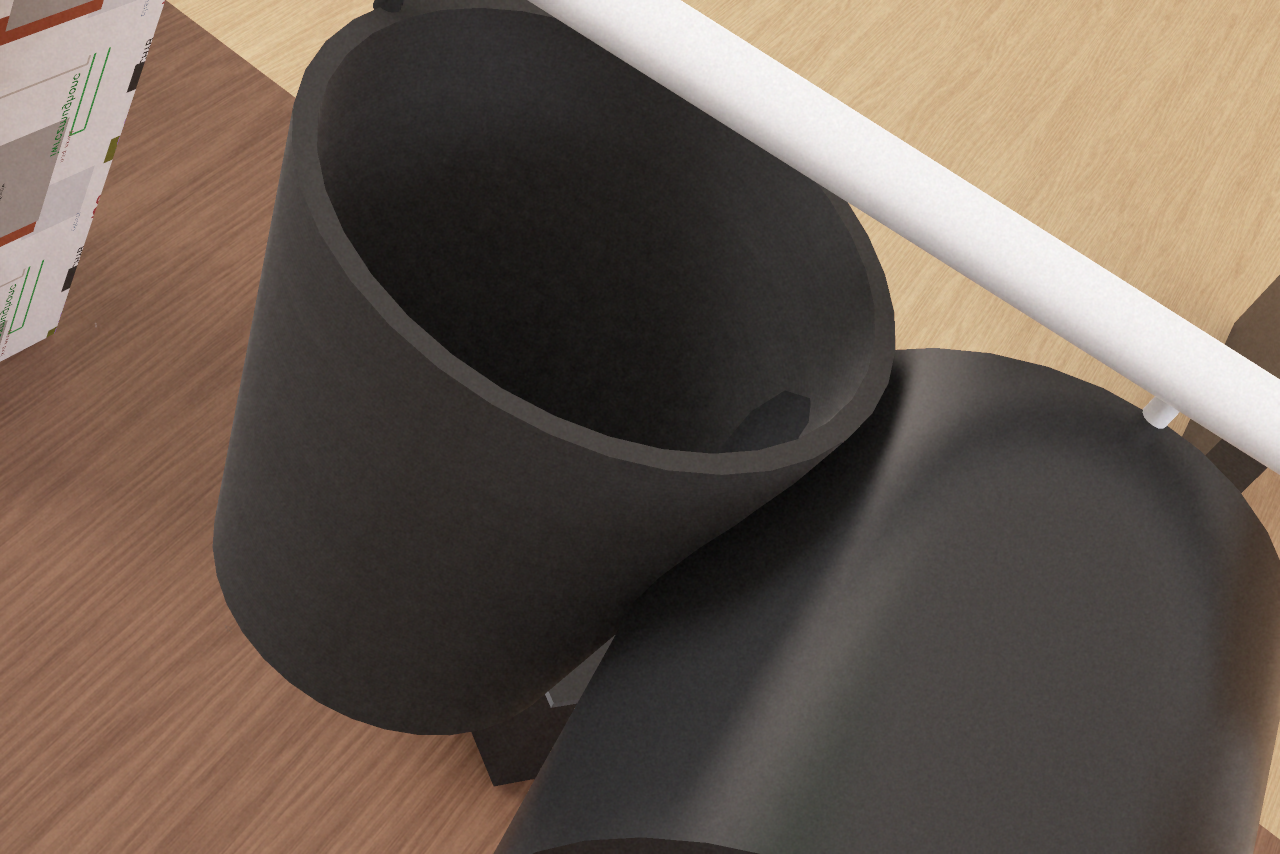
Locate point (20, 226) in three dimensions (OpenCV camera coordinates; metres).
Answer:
(-0.158, -0.051, 0.495)

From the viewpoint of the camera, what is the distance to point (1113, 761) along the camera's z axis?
207 millimetres

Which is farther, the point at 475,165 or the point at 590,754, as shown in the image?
the point at 475,165

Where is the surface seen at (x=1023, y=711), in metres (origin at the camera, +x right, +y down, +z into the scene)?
(0.041, 0.030, 0.206)

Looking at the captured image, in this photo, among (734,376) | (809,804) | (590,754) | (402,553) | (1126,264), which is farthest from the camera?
(1126,264)

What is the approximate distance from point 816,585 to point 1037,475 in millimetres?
32

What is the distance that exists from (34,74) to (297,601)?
24.2 cm

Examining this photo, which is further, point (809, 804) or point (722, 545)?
point (722, 545)

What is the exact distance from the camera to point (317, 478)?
0.772ft

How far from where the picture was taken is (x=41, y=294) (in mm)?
531

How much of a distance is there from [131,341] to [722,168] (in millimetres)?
337

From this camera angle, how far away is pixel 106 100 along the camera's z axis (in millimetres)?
485

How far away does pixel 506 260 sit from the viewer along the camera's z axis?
28.5cm

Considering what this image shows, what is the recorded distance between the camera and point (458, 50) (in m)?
0.26

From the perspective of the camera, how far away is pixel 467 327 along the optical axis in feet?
0.96

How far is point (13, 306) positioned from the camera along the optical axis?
52.3 cm

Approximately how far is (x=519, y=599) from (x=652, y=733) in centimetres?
3.5
